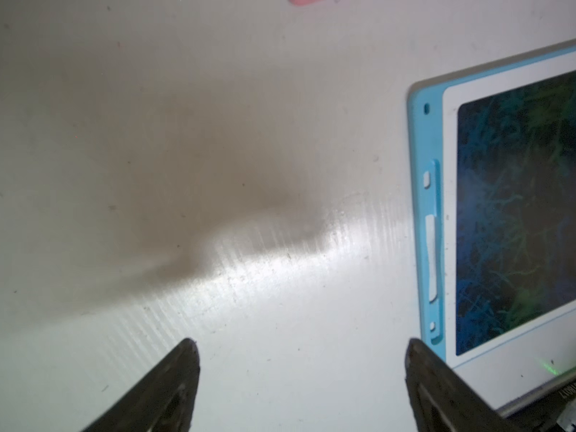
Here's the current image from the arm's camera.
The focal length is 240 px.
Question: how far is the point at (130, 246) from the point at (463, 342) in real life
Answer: 22.5 cm

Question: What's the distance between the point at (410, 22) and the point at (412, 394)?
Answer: 14.3 cm

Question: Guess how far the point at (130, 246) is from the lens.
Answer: 11.2 cm

